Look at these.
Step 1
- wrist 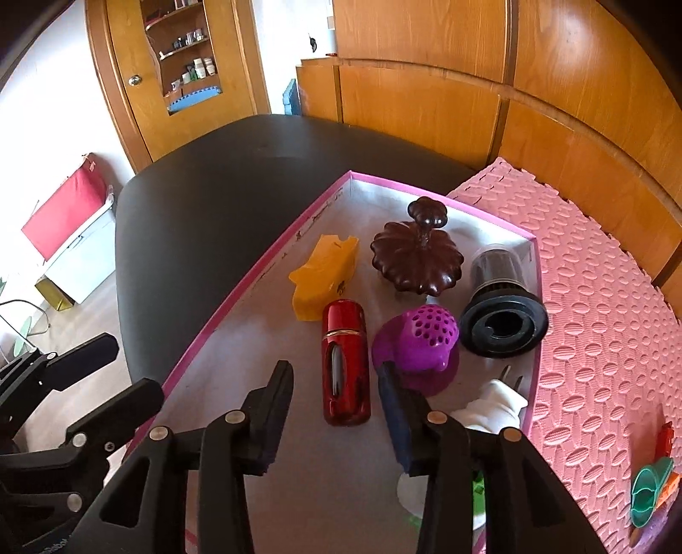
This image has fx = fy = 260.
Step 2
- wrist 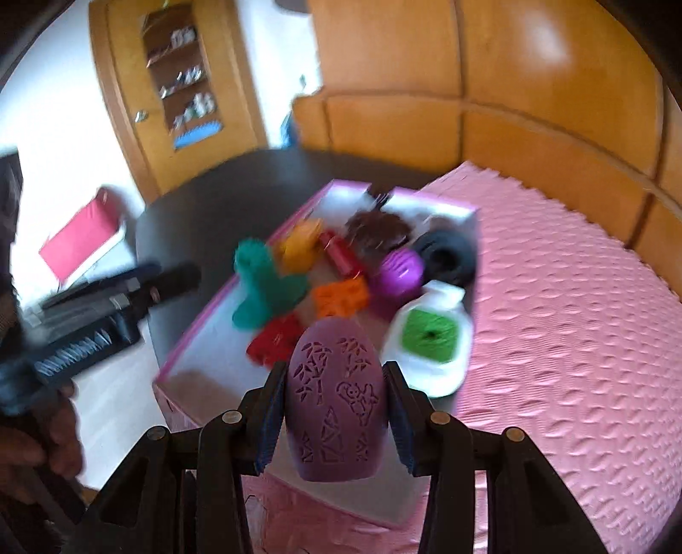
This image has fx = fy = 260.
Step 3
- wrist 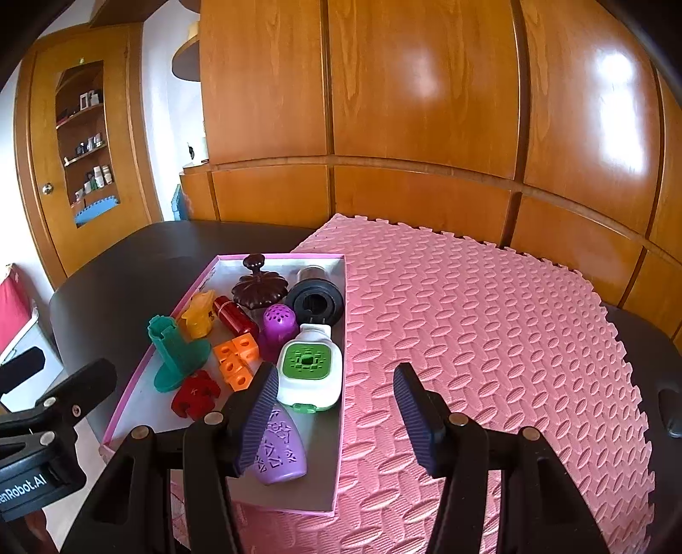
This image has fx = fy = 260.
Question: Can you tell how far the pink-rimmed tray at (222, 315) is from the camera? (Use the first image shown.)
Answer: 15.0 cm.

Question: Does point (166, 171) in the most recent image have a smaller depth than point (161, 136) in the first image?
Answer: Nope.

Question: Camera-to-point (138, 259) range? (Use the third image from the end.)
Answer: 29.3 cm.

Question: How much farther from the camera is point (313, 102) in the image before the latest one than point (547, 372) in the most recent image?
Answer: 36.6 cm.

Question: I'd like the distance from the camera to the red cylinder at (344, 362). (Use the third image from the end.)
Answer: 12.5 cm.

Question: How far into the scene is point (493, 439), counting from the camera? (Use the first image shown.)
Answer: 6.7 cm.

